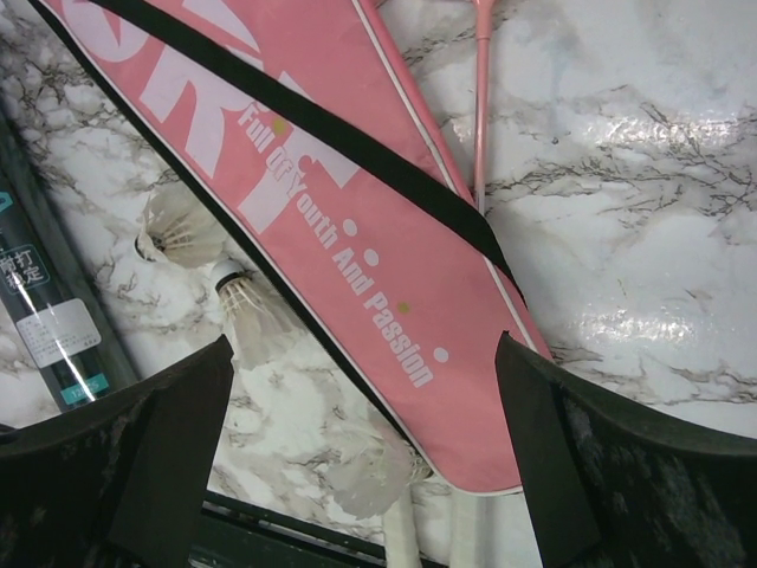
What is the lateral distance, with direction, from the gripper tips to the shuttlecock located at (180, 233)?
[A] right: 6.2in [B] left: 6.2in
[B] left: 6.2in

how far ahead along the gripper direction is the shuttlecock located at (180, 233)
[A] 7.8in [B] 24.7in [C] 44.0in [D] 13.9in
[A] 7.8in

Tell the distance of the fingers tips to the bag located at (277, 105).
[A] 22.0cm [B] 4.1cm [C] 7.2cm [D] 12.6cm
[A] 22.0cm

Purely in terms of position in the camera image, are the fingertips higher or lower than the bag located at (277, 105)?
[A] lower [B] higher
[A] lower

